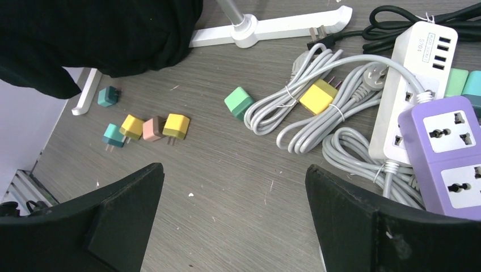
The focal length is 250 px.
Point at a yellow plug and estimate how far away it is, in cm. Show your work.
Position in the image: (317, 96)
Edges: (307, 109), (330, 84)
Apparent span = √((330 - 307)² + (109 - 84)²) = 34 px
True span ≈ 4.7 cm
Distance from the camera = focal length × true span / apparent span = 250 × 4.7 / 34 = 34.6 cm
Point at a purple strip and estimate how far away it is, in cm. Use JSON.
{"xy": [444, 156], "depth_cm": 21.8}
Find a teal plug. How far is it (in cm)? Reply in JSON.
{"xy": [472, 86], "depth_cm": 27.0}
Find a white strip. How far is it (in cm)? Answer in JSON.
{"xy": [420, 68], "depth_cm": 26.2}
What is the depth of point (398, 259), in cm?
6.3
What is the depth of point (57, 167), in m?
0.680
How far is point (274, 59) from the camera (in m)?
0.436
